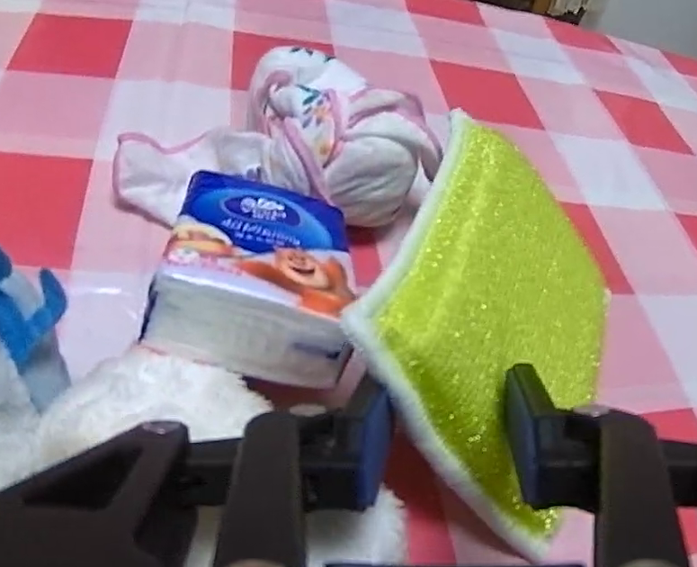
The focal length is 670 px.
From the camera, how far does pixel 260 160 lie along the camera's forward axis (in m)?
0.210

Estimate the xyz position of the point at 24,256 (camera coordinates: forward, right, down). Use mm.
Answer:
(189, -100, -6)

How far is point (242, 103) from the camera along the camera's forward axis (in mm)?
267

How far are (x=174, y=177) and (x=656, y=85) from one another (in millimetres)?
325

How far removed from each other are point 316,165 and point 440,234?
6.0 centimetres

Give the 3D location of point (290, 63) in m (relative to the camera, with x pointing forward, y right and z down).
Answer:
(0.217, -0.021, -0.073)

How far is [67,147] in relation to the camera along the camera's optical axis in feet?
0.738

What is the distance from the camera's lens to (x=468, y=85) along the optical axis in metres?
0.323

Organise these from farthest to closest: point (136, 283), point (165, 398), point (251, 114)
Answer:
point (251, 114), point (136, 283), point (165, 398)

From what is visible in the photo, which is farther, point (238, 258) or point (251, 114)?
point (251, 114)

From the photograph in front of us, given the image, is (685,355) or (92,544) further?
(685,355)

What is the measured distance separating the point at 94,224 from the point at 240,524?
0.504ft

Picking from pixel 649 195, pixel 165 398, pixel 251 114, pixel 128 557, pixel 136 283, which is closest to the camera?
pixel 128 557

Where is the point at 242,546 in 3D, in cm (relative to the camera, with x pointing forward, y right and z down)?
(7.1, -1.2, 2.9)

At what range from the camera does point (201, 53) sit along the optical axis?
0.286 m

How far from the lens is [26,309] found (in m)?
0.130

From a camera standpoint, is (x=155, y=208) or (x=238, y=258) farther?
(x=155, y=208)

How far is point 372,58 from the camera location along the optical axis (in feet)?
1.047

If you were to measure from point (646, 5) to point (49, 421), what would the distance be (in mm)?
1377

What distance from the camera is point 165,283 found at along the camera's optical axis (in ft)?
0.472

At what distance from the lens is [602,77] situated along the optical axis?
1.233 ft

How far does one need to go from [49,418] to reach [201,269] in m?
0.048

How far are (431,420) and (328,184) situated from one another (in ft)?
0.303
